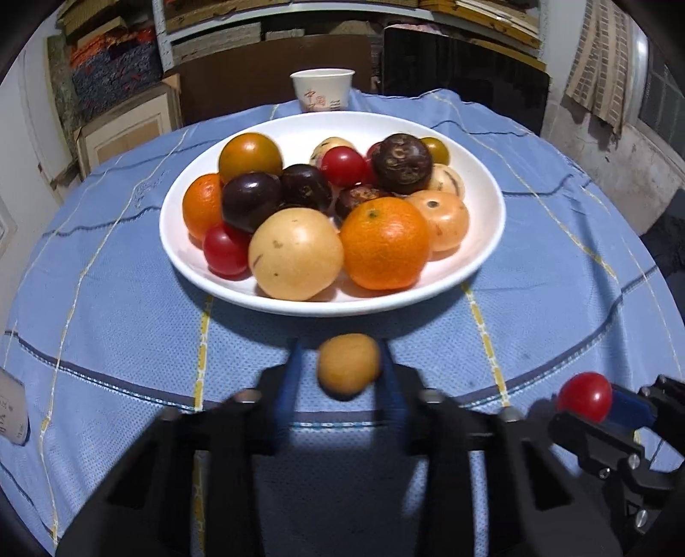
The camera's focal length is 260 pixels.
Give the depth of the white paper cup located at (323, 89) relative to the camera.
about 9.1 in
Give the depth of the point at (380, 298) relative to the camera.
about 4.1 in
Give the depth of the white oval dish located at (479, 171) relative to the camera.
about 7.1 in
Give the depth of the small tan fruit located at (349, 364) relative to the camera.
about 4.0 in
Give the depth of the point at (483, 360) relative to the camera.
about 4.8 in
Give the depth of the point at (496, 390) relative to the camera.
about 4.4 in
